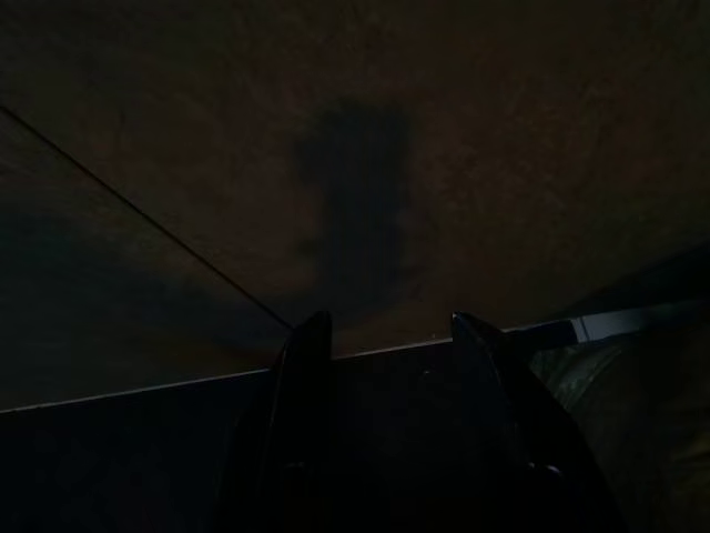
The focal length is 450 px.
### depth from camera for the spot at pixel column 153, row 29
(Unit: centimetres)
It's roughly 17.0 centimetres from the lens.

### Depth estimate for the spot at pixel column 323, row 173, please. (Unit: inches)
10.4 inches, roughly.

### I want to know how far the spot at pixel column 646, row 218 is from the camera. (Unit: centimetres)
36.4 centimetres or so.

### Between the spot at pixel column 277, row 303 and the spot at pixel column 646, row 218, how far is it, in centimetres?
It comes to 33.9 centimetres.

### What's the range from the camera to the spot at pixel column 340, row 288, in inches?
The spot at pixel column 340, row 288 sits about 16.9 inches away.

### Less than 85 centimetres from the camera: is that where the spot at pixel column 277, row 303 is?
Yes.

